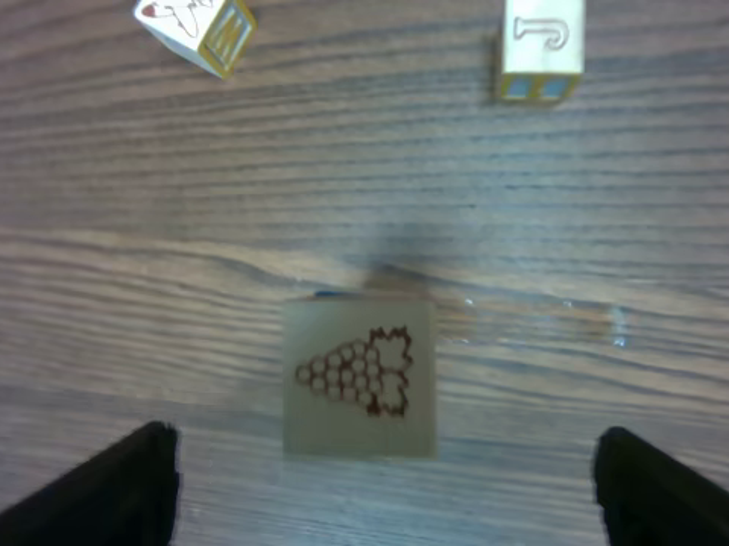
**Depth reading at the spot at pixel (635, 414)?**
The estimated depth of the spot at pixel (635, 414) from the camera is 198 millimetres.

**Say the depth of the spot at pixel (547, 267).**
In this image, the depth of the spot at pixel (547, 267) is roughly 204 millimetres.

**The spot at pixel (351, 199) — depth?**
Along the camera's viewing axis, the spot at pixel (351, 199) is 216 millimetres out.

